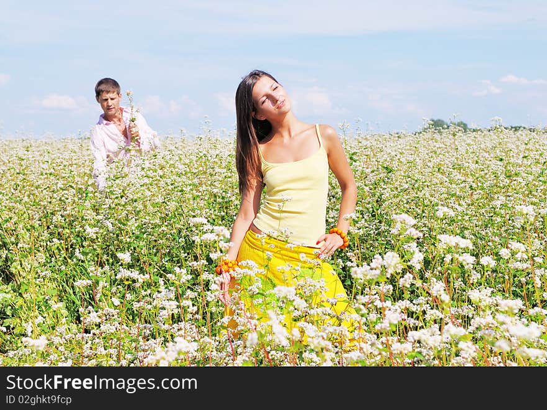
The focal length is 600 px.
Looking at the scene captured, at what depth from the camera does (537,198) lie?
17.9 feet

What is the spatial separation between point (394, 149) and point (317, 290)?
494 centimetres

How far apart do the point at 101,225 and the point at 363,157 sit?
3.64 metres

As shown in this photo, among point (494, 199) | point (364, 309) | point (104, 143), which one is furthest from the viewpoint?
point (104, 143)

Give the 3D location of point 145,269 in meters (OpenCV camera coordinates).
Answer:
(-1.04, 0.52, 4.83)

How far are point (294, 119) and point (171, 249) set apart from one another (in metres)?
1.96

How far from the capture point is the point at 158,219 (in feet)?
17.9

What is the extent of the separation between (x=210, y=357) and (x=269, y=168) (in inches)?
59.1

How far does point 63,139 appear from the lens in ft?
48.3

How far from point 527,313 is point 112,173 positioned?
420 cm

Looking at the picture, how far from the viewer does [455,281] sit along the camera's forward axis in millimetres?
3993

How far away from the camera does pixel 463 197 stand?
6.04 meters

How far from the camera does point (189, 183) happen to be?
19.0 feet

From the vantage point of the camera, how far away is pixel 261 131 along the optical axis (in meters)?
4.13

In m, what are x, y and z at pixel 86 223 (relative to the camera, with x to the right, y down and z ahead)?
(-1.77, 0.18, 5.66)

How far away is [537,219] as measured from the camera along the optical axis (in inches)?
202

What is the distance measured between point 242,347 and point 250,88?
5.74ft

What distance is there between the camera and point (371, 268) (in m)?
2.70

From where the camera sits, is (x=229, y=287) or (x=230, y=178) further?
(x=230, y=178)

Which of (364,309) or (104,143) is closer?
(364,309)

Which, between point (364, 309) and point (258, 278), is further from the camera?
point (258, 278)

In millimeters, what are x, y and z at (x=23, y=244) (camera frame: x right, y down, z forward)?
(-2175, 342, 5202)

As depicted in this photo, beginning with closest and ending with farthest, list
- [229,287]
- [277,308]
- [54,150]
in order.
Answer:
[277,308]
[229,287]
[54,150]
